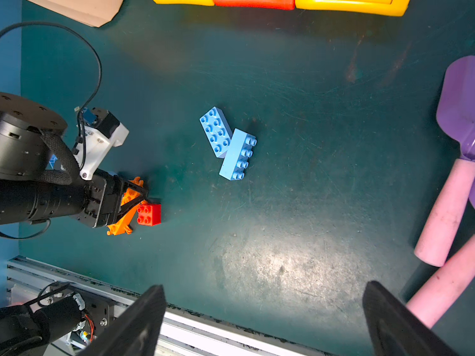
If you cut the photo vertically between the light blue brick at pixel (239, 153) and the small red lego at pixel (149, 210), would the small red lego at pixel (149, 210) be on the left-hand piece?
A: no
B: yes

B: yes

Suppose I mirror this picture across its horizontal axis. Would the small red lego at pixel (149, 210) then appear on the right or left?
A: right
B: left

B: left

